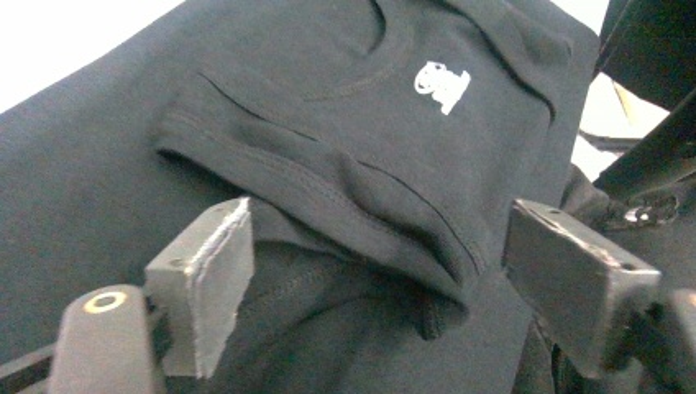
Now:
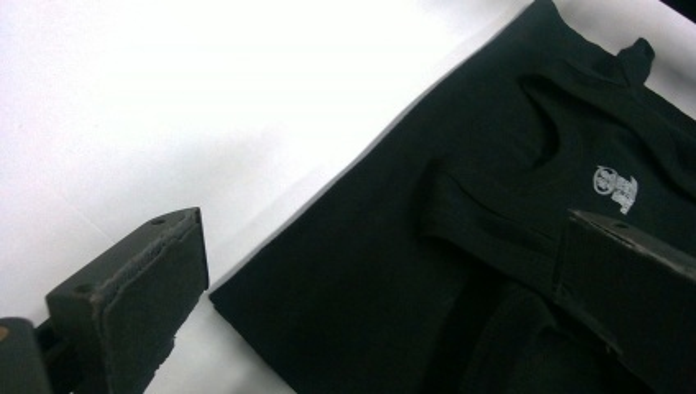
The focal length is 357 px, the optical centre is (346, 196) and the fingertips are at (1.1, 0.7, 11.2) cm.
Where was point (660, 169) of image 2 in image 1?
[503, 63]
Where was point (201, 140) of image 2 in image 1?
out of view
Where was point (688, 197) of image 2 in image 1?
[533, 93]
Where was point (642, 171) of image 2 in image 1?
[480, 65]
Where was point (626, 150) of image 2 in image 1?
[463, 42]
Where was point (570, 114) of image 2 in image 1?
[406, 3]
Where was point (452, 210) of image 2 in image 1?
[189, 116]
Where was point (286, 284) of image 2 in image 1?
out of view
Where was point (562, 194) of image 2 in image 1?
[371, 95]
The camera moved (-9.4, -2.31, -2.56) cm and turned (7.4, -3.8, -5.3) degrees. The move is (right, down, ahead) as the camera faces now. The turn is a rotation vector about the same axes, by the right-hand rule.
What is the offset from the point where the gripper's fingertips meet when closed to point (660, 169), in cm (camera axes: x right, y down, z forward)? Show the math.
In image 1: (503, 63)
Lens distortion: small
Corrected for the turn = (503, 63) rotated by (-7.4, 3.8, 5.3) degrees = (535, 126)
Parallax in x = 535 − 660 = -125 px
Pixels from centre = 535 − 346 = 189 px
Depth = (focal length × move right − pixels from centre × move ahead) / parallax = (357 × (-9.4) − 189 × (-2.56)) / (-125) = (-3355.8 − (-483.84)) / (-125) = -2871.96 / (-125) = 23.0 cm
Right of the camera ≈ 20.5 cm
Down from the camera ≈ -1.7 cm
Offset = (right, down, depth) − fingertips = (20.5, -1.7, 23.0) − (1.1, 0.7, 11.2) = (19.4, -2.4, 11.8) cm
Between the fingers? no
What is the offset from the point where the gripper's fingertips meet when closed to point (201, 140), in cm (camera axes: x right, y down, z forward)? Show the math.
In image 1: out of view, so can't triangulate
Estimated depth ≈ 16.4 cm
Right of the camera = (x − centre x) × depth / focal length = (201 − 346) × 16.4 / 357 = -6.7 cm
Down from the camera = (y − centre y) × depth / focal length = (140 − 196) × 16.4 / 357 = -2.6 cm
Offset = (right, down, depth) − fingertips = (-6.7, -2.6, 16.4) − (1.1, 0.7, 11.2) = (-7.8, -3.3, 5.2) cm
Between the fingers? no
